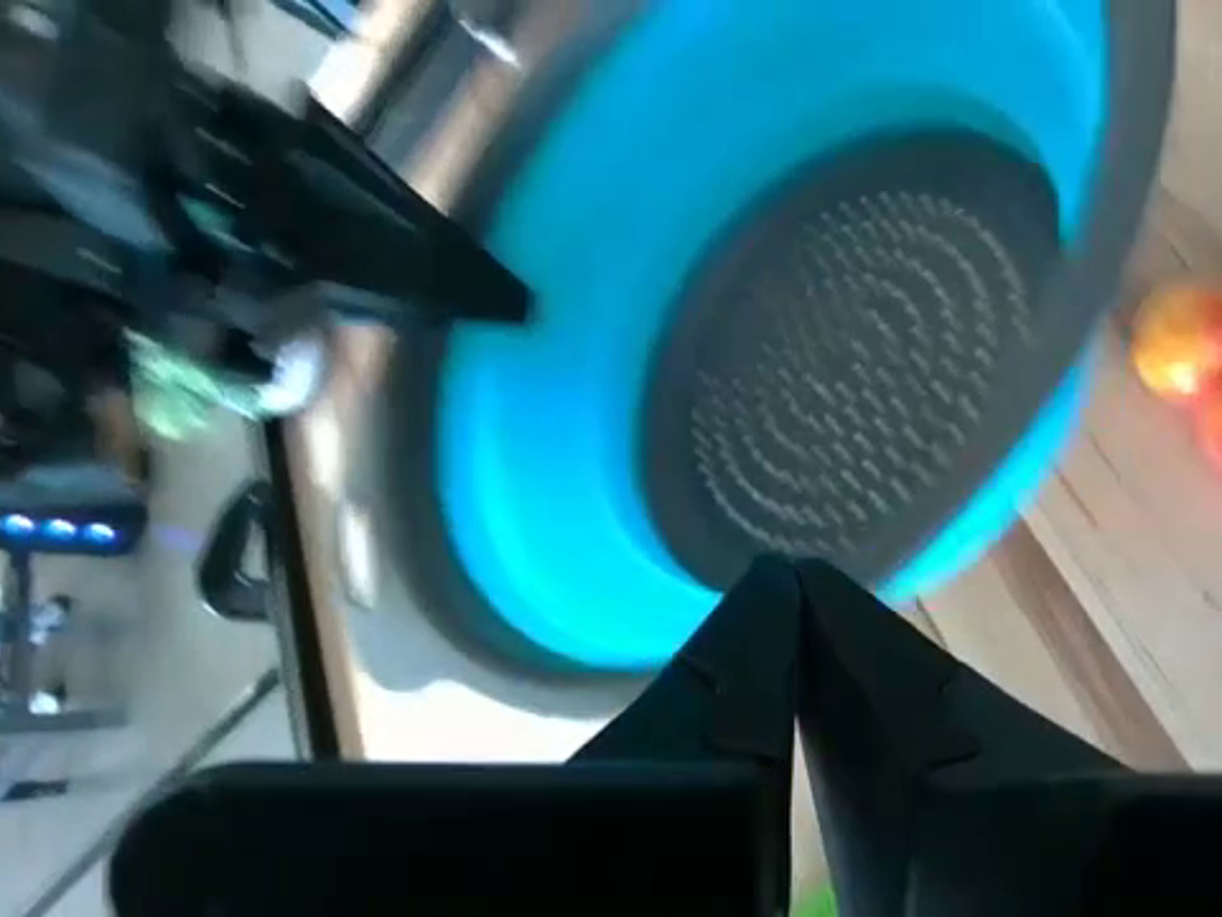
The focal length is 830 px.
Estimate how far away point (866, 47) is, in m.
0.209
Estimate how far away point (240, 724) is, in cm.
250.0
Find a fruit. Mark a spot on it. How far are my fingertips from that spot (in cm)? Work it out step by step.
Where the fingertips would meet: at (794, 608), depth ≈ 11.0 cm
Fruit: at (1202, 340), depth ≈ 22.3 cm
Ahead = object depth - fingertip depth = 22.3 - 11.0 = 11.3 cm
Right of the fingertips ≈ 12.2 cm
Down from the fingertips ≈ -5.3 cm
Distance = sqrt(ahead^2 + right^2 + down^2) = sqrt(11.3^2 + 12.2^2 + (-5.3)^2) = 17.5 cm
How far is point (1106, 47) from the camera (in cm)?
12.3
